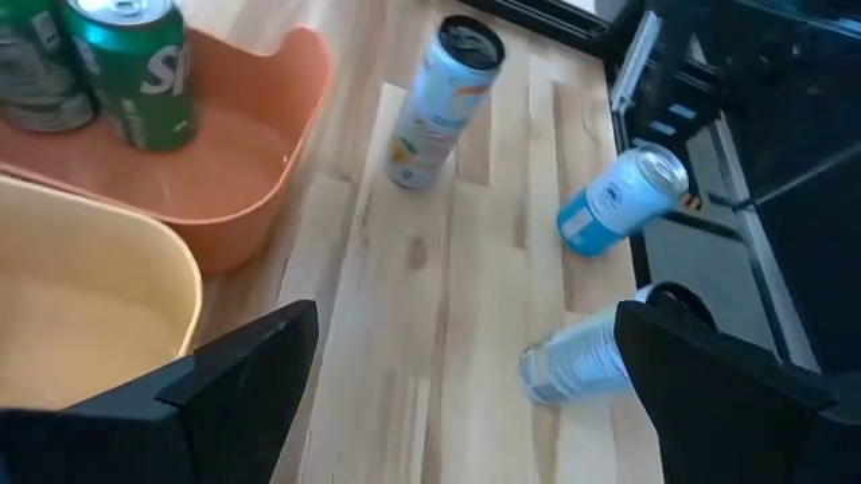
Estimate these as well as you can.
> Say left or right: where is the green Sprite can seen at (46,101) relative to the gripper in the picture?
left
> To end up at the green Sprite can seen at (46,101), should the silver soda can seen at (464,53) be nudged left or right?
left
